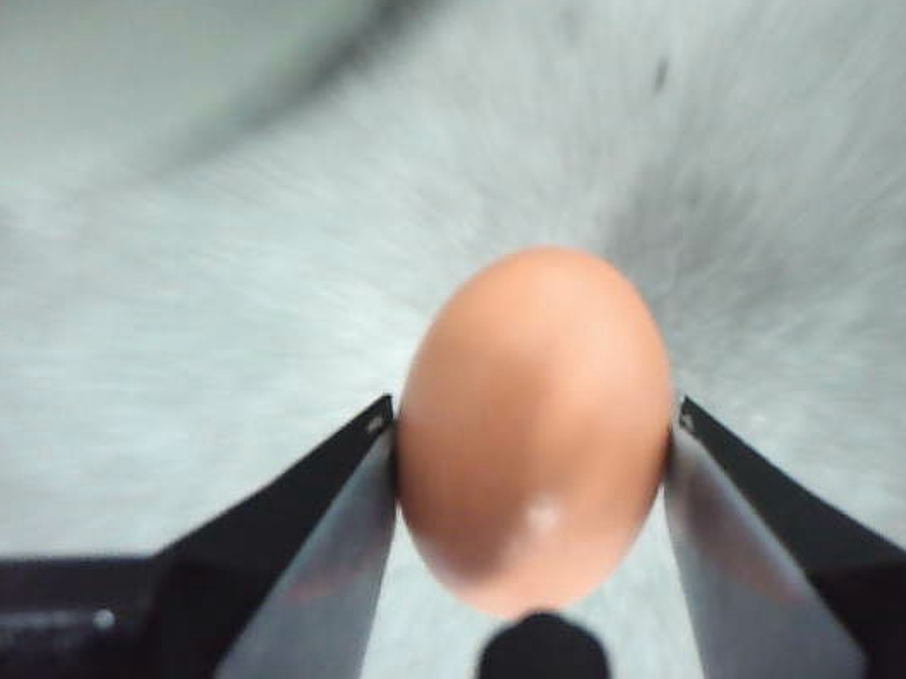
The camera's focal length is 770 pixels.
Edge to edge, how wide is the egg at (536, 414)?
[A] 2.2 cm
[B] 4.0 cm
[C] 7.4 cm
B
